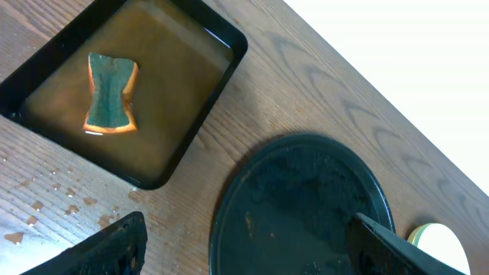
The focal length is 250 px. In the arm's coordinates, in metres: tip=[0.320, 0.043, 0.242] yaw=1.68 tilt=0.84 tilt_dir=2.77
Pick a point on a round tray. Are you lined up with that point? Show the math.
Round tray: pixel (304, 184)
Going straight down, the gripper lands at: (155, 210)
Gap right in the image ≈ 0.234 m
Gap up in the image ≈ 0.042 m
Image right, in the arm's axes = (cos(yaw), sin(yaw)) = (cos(1.68), sin(1.68)) = (-0.109, 0.994)
Image up, in the arm's axes = (-sin(yaw), cos(yaw)) = (-0.994, -0.109)
Move = gap right · image right + gap up · image up = 0.234 · (-0.109, 0.994) + 0.042 · (-0.994, -0.109) = (-0.067, 0.228) m
Target = tip + move = (0.320, 0.043) + (-0.067, 0.228) = (0.253, 0.271) m
Length of the move = √((-0.067)² + 0.228²) = 0.238 m
Lined up (within 0.02 m)? 0.238 ≥ 0.02, so no
